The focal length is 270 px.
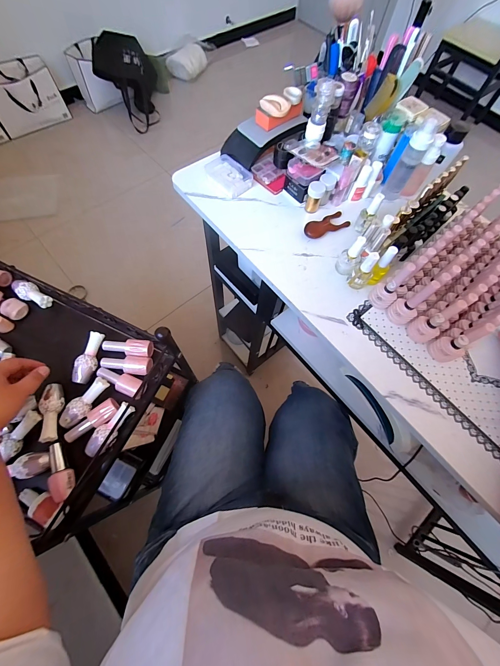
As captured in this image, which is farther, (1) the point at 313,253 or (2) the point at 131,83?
(2) the point at 131,83

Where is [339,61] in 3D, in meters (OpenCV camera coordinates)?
(0.174, -0.529, 0.534)

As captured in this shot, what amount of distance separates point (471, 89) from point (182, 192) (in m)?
2.289

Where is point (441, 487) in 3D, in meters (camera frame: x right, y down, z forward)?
(0.338, 0.273, 0.484)

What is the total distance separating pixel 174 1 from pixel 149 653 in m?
2.952

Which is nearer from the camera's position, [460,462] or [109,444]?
[460,462]

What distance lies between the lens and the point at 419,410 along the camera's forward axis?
39.3 cm

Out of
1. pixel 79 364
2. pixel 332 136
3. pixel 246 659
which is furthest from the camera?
pixel 332 136

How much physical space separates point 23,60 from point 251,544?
245.1 cm

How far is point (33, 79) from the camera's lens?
1484 millimetres

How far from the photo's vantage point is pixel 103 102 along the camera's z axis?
1.673m

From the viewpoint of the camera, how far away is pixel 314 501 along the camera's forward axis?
0.496 metres

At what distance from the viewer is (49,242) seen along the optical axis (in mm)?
1348

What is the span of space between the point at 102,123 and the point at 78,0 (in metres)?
0.663

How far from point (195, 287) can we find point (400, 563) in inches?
50.65

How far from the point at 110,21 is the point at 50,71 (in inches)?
22.90

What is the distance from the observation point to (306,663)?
0.176m

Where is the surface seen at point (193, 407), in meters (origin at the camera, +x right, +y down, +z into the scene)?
(-0.130, 0.171, 0.634)

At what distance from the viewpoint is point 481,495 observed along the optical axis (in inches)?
14.02

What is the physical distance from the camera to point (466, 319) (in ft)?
1.388

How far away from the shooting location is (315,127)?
511 millimetres

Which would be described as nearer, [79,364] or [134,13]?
[79,364]

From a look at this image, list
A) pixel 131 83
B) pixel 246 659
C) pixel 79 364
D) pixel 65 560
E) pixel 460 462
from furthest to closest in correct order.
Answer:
pixel 131 83
pixel 65 560
pixel 79 364
pixel 460 462
pixel 246 659
